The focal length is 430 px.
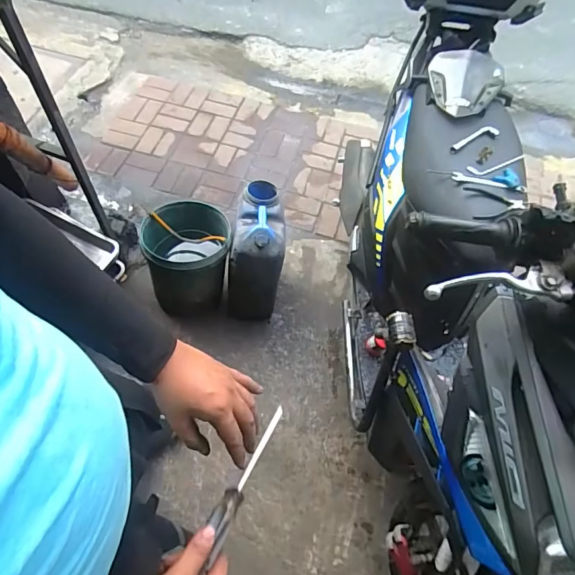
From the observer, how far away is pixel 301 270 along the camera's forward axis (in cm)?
187.2

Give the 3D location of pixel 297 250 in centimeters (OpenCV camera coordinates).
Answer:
(4.2, -16.8, 191.7)

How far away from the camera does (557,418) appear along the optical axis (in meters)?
0.654

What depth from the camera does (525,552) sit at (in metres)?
0.661

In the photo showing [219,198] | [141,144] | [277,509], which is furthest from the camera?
[141,144]

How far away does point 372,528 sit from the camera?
4.234 ft

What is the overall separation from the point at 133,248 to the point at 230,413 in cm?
148.8

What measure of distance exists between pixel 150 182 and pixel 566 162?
228.2 centimetres

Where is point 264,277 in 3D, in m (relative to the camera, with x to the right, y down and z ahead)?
(-0.084, -0.037, 1.482)

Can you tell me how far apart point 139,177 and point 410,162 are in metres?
1.486

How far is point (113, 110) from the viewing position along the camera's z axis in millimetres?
2477

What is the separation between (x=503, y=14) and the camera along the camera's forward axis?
52.48 inches

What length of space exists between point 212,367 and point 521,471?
46.1cm

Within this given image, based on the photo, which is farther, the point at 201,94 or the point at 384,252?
the point at 201,94

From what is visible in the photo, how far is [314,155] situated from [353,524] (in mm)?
1705

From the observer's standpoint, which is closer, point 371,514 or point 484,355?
point 484,355

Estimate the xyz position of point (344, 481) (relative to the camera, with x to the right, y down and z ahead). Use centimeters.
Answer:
(16.3, 57.0, 134.6)

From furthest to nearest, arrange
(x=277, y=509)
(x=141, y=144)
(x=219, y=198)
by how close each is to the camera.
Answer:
(x=141, y=144)
(x=219, y=198)
(x=277, y=509)

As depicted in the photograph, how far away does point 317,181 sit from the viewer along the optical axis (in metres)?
2.211

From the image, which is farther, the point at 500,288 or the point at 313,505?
the point at 313,505

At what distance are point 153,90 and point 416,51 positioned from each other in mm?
1716

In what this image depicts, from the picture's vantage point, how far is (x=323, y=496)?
1.313 m

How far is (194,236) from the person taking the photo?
1.613 m
